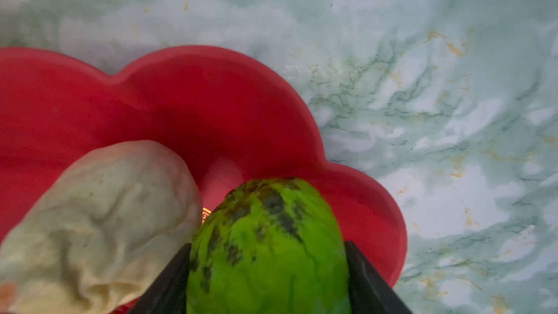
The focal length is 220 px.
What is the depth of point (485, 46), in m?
0.134
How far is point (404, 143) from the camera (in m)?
0.148
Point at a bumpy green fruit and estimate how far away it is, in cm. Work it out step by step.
Location: (279, 213)
Edges: (190, 255), (345, 255)
Size in the image = 345 − 190 = 155 px
Physical size ≈ 5.2 cm
Distance from the camera = focal length × physical size / size in the image = 220 × 5.2 / 155 = 7.4 cm
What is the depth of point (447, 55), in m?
0.134
